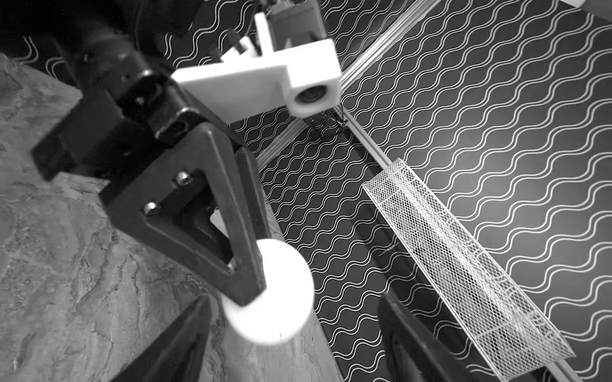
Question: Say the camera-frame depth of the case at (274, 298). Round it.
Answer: The depth is 10 cm.

